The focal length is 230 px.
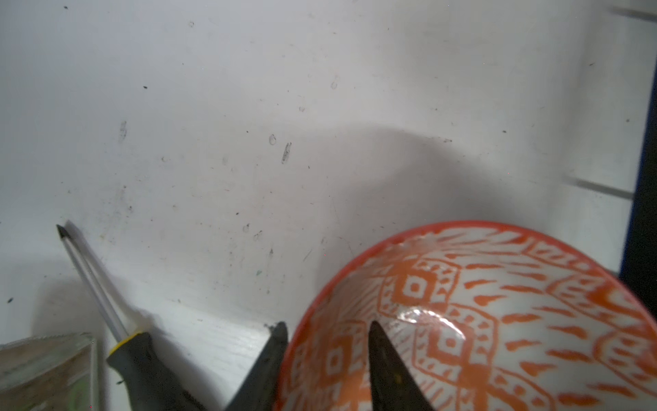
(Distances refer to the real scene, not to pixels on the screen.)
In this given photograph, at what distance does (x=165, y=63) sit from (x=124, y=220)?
8.9 centimetres

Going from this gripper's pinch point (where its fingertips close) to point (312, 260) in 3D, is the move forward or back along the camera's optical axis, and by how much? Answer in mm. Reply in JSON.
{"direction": "forward", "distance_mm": 31}

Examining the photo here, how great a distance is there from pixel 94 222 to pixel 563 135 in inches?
10.31

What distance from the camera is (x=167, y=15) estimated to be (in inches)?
5.51

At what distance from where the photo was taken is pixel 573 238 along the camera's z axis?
0.386 ft

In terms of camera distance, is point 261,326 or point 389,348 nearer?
point 389,348

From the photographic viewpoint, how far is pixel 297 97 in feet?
0.43

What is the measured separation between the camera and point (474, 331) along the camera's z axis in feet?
0.34

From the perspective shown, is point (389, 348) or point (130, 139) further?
point (130, 139)

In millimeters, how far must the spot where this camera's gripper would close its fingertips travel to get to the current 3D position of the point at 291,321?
36

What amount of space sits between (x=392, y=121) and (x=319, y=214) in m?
0.06

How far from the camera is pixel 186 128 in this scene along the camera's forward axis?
0.439ft

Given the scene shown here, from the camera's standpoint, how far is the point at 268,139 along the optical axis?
130 millimetres

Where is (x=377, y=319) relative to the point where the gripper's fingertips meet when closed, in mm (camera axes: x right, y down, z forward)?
(24, 0, 12)

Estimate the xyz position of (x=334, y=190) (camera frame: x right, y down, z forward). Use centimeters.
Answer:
(0.4, -0.5, 12.6)

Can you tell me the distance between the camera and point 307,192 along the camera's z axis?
12.7cm

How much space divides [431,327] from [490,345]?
0.077ft

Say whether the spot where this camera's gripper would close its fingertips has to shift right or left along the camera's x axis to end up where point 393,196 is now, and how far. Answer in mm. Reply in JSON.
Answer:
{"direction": "right", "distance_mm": 36}

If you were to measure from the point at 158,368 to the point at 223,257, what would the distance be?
0.191 feet

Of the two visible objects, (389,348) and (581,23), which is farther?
(581,23)

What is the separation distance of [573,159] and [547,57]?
0.173ft

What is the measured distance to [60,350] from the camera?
0.366 feet

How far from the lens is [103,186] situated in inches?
5.27

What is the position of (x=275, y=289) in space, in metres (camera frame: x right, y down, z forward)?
(-0.028, 0.045, 0.125)

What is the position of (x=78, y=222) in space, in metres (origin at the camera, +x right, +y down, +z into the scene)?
(-0.144, 0.012, 0.133)
